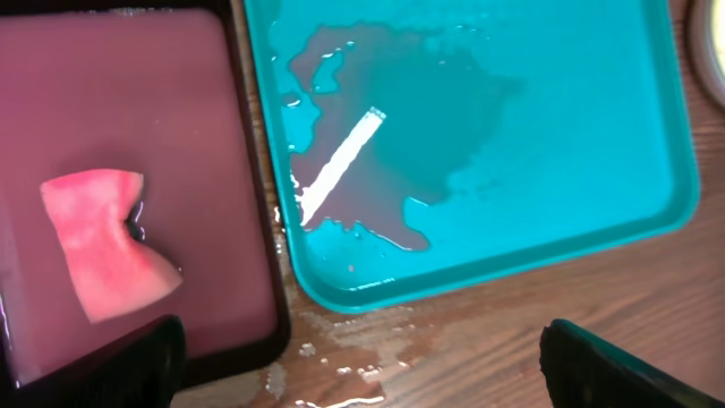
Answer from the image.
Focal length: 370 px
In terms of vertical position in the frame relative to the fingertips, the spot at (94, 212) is further up.
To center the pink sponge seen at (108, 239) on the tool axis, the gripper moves 15.8 centimetres to the left and 4.7 centimetres down.
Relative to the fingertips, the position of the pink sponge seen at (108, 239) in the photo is higher.
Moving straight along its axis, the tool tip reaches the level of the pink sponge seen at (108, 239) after 12.3 centimetres.
